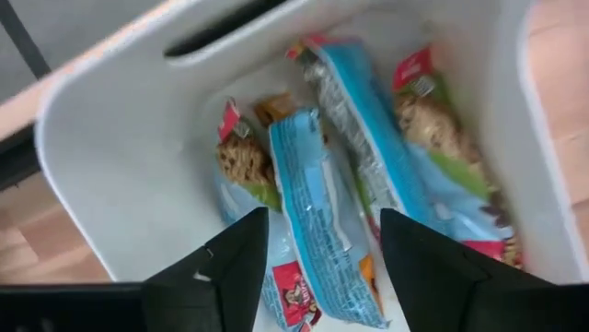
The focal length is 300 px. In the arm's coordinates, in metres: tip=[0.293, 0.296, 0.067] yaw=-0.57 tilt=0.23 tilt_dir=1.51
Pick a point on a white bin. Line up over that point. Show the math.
White bin: pixel (132, 116)
Going straight down, the gripper lands at: (325, 209)
Error right in the picture ≈ -0.066 m
Error up in the picture ≈ 0.038 m
Picture right, in the arm's axes = (cos(yaw), sin(yaw)) = (cos(-0.57), sin(-0.57)) = (0.842, -0.540)
Picture up, in the arm's axes = (-sin(yaw), cos(yaw)) = (0.540, 0.842)
Move = error right · picture right + error up · picture up = -0.066 · (0.842, -0.540) + 0.038 · (0.540, 0.842) = (-0.035, 0.068) m
New position = tip + move = (0.293, 0.296) + (-0.035, 0.068) = (0.258, 0.364) m
Distance to move = √((-0.035)² + 0.068²) = 0.076 m
Lined up already (within 0.02 m)? 0.076 ≥ 0.02, so no
